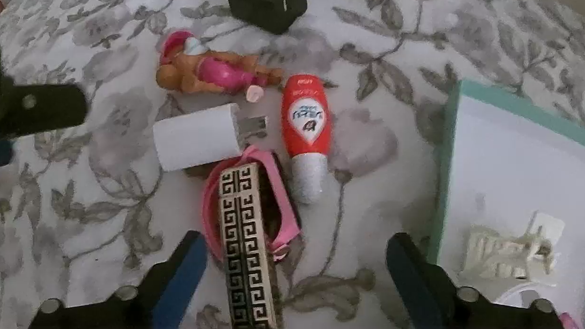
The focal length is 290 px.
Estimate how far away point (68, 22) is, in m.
0.265
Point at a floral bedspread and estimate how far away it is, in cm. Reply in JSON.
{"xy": [100, 202], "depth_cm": 16.4}
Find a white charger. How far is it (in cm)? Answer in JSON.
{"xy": [199, 142], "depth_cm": 13.8}
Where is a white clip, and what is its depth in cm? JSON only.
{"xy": [507, 249], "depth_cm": 10.6}
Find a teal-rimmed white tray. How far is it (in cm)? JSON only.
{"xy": [445, 164], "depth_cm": 14.1}
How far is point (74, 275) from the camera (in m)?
0.143
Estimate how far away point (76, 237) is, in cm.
15.4
